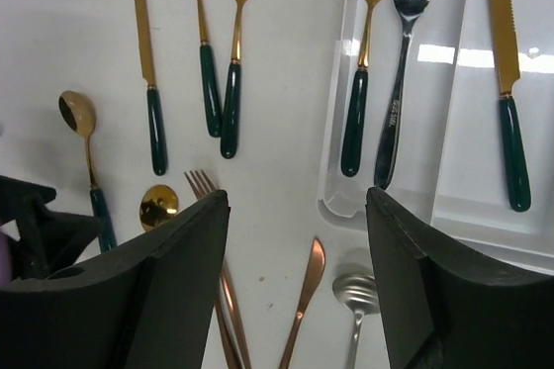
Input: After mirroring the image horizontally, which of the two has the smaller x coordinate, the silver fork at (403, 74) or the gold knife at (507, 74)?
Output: The gold knife
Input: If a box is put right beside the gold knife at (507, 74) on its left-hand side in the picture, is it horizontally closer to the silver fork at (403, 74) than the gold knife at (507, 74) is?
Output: Yes
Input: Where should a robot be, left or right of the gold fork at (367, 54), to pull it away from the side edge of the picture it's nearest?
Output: Left
